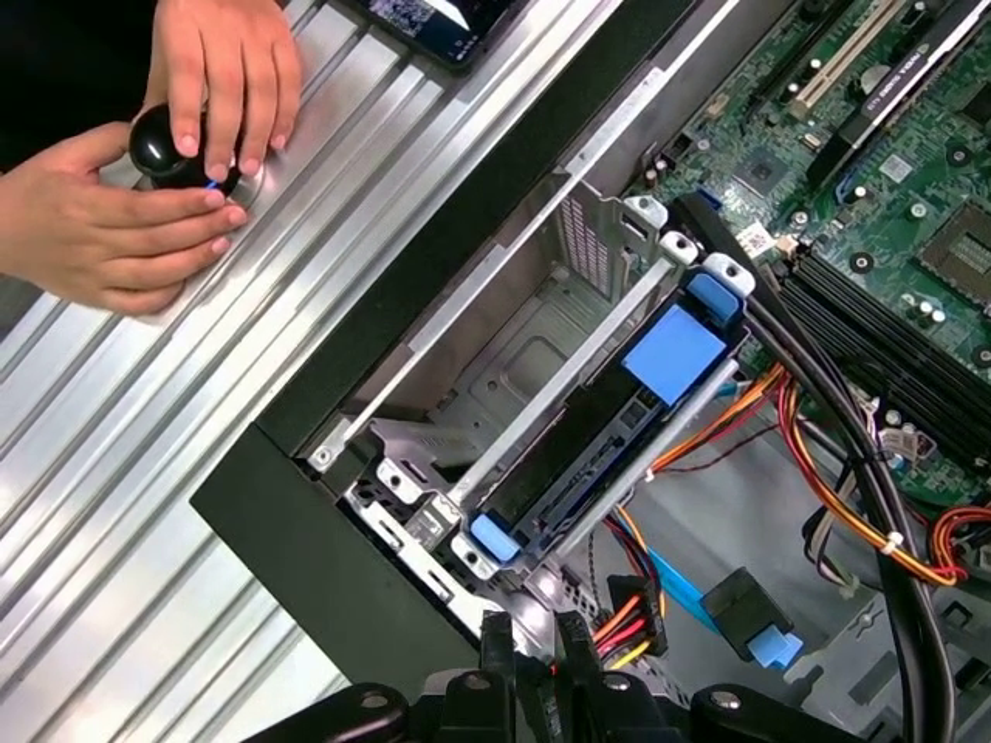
### Would pulling the small square chip @ [762, 171] toward the phone mean dragging it to the left in the image?
Options: yes | no
yes

### In image coordinates where y increases downward, which object has the smaller y value: the phone or the small square chip @ [762, 171]?
Options: the small square chip | the phone
the phone

### Once the picture is rotated 180 degrees, which would have the smaller top-origin y pixel value, the phone or the small square chip @ [762, 171]?
Options: the small square chip | the phone
the small square chip

### If a cursor that belongs on the small square chip @ [762, 171] sat on the phone instead, which way would it be off, right or left?
Options: left | right
left

### Someone directly behind the camera, looking where it looks, wants to face the motherboard @ [869, 225]. Should they turn right or left?
Options: left | right
right

